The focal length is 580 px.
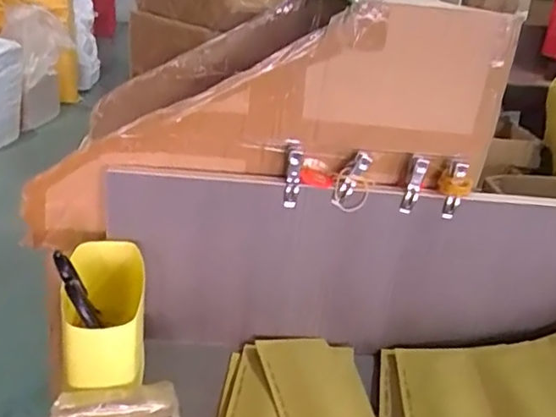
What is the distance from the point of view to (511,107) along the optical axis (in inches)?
100.67

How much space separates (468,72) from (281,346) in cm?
34.7

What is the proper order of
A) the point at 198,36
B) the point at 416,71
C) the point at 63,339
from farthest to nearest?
the point at 198,36 > the point at 416,71 > the point at 63,339

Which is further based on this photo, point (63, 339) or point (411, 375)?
point (411, 375)

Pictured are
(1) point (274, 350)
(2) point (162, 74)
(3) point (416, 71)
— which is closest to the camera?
(3) point (416, 71)

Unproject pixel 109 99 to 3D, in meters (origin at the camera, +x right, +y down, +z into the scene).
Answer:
(-0.267, -0.173, 0.904)

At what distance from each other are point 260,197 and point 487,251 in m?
0.254

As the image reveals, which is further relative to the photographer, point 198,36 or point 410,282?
point 198,36

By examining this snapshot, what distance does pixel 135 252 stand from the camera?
0.584m

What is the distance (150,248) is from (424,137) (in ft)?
1.037

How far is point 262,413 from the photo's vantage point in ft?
1.766

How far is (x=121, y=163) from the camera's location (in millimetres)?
588

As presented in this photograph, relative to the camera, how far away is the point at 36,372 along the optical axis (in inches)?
80.80

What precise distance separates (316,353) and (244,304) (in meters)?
0.096

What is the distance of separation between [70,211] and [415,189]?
0.359 m

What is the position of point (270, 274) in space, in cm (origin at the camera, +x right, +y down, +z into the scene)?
(-0.9, 7.3, 63.8)

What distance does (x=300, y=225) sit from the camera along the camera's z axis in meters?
0.609

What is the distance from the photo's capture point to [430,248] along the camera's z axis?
0.628 metres

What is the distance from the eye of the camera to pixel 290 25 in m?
0.898

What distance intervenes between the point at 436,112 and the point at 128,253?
1.163 feet

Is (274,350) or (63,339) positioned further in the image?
(274,350)

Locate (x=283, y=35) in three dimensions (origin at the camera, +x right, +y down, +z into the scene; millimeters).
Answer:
(9, -270, 905)

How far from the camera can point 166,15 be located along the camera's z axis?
3.513 feet
